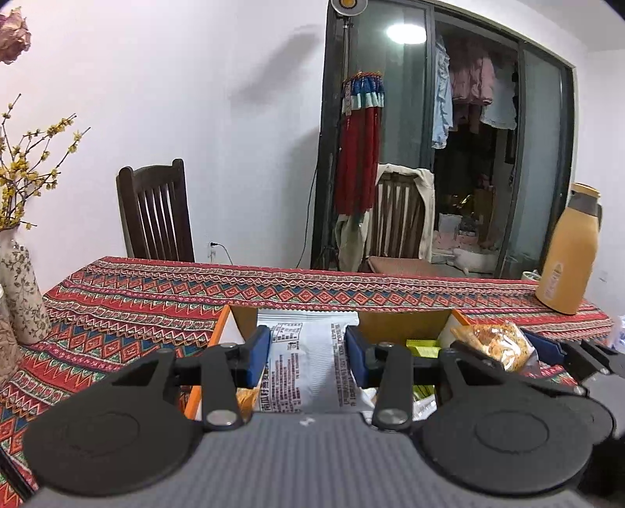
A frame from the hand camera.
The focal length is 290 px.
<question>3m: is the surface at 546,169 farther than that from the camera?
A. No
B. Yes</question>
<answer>A. No</answer>
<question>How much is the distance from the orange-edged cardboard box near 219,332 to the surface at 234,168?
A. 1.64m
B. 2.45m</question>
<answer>A. 1.64m</answer>
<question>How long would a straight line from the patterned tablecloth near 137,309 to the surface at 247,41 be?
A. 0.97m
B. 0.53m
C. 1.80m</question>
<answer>C. 1.80m</answer>
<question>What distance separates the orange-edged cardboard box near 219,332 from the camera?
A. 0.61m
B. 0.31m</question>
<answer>B. 0.31m</answer>
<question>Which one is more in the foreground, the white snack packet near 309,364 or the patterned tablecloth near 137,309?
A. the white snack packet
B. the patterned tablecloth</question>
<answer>A. the white snack packet</answer>
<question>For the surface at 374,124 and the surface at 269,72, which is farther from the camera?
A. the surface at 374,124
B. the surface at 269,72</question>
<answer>B. the surface at 269,72</answer>
